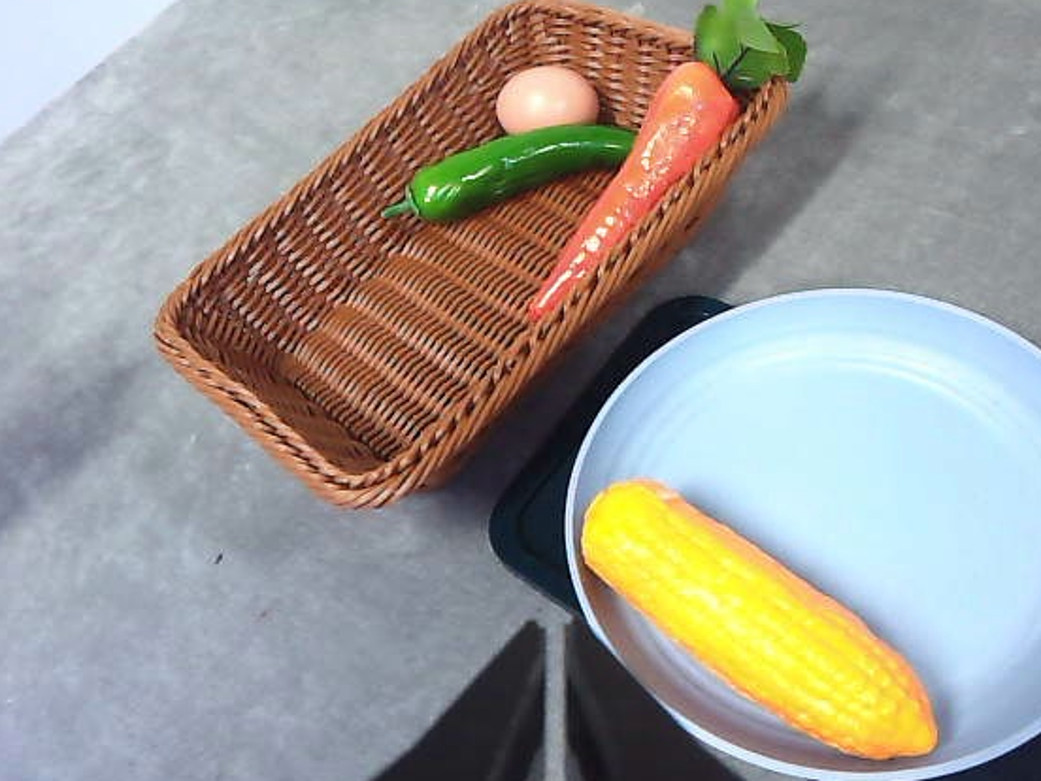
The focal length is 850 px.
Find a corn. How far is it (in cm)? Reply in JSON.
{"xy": [755, 617], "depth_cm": 27.9}
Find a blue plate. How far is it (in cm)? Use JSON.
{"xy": [989, 463], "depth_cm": 32.7}
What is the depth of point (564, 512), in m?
0.37
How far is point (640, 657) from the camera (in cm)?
30.8
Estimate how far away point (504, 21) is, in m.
0.48
